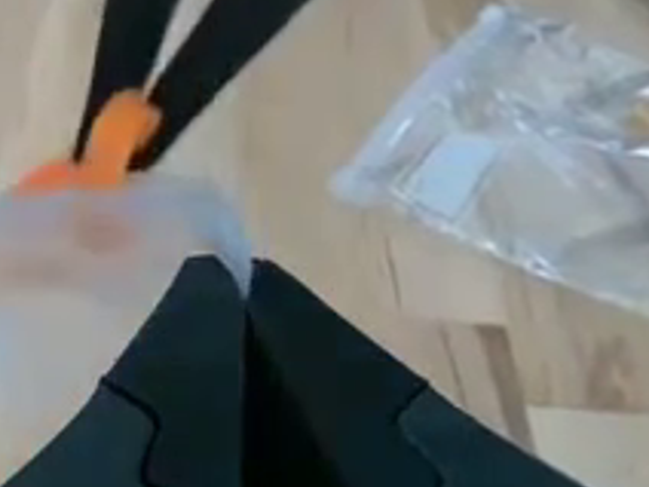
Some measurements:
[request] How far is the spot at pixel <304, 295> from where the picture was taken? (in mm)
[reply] Looks like 96 mm.
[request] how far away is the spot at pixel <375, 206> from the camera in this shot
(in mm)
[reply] I'd estimate 375 mm.
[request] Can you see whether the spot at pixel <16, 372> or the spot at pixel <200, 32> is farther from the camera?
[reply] The spot at pixel <16, 372> is the farther one.
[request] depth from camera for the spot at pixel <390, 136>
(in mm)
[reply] 404 mm or so.
